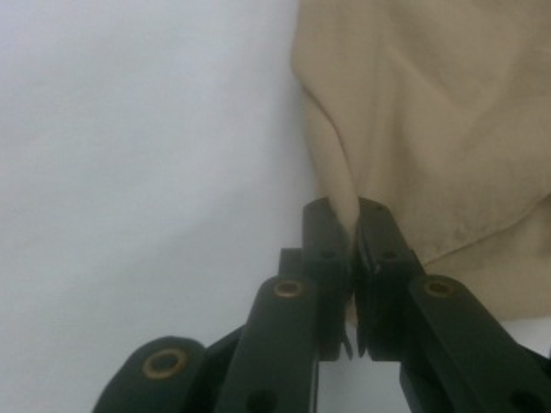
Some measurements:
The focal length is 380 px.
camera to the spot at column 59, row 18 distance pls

0.144 m

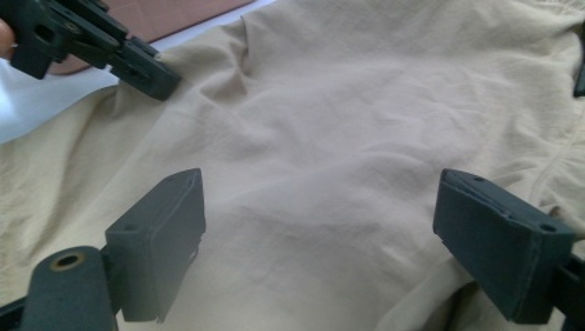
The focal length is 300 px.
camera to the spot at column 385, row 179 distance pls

0.186 m

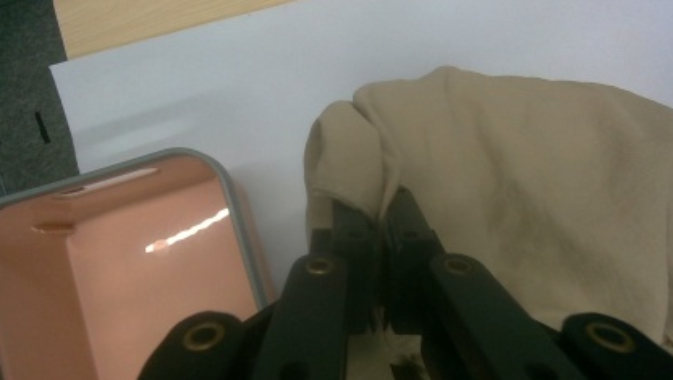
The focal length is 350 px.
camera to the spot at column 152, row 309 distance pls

0.325 m

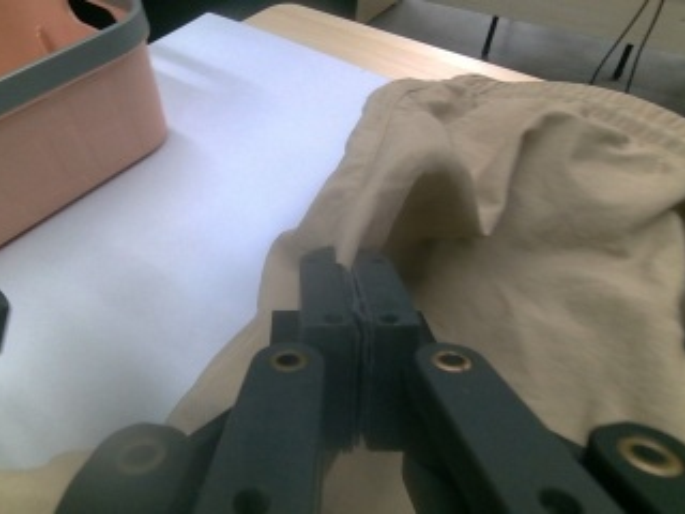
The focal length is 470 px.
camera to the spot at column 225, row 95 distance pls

0.358 m

